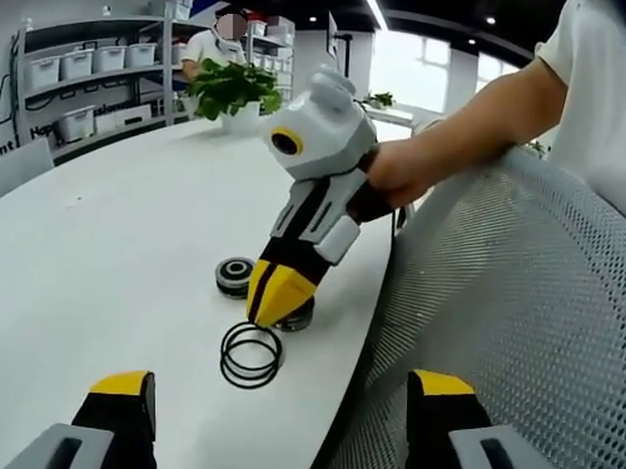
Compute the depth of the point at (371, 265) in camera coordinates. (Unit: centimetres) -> 29.8 centimetres.
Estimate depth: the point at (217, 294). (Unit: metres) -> 0.235 metres.
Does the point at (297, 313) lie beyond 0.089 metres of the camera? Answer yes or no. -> Yes.
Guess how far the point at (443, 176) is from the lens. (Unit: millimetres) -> 237 millimetres.
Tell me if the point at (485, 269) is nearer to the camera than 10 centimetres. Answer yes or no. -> No.
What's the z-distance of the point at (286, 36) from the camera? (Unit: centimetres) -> 366.2 centimetres.
